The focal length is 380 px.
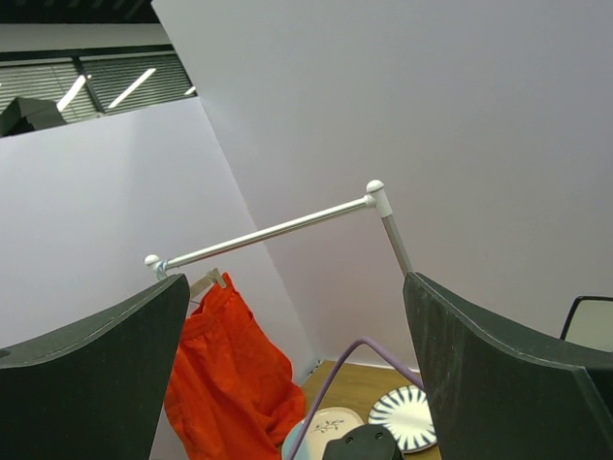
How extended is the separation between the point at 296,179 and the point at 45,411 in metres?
0.993

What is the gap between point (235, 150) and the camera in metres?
1.155

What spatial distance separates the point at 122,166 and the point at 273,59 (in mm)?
461

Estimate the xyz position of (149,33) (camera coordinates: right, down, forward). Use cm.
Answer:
(-138.0, -173.1, 334.1)

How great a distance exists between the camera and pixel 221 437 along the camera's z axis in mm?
800

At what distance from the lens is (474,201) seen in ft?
2.533

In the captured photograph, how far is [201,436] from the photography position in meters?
0.744

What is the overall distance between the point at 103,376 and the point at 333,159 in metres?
0.890

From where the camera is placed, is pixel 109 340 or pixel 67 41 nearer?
pixel 109 340

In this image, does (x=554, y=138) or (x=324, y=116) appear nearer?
(x=554, y=138)

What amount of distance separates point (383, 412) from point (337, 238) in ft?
1.496

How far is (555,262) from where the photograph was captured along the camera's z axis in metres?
0.723

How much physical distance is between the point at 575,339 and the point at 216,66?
1036mm

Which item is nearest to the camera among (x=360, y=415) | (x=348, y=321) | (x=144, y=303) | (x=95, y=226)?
(x=144, y=303)

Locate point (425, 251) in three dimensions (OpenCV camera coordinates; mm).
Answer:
(279, 51, 892)

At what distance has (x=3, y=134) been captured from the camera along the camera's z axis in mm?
2115

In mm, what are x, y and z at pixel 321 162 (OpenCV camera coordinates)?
(38, -172, 973)

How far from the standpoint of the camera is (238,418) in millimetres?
852

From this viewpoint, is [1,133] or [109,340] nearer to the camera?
[109,340]

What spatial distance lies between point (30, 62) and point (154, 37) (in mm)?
1061

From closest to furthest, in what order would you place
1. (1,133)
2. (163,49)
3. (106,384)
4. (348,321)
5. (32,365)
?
(32,365) < (106,384) < (348,321) < (1,133) < (163,49)

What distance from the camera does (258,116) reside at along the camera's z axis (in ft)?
3.420

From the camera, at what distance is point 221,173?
1.170 metres
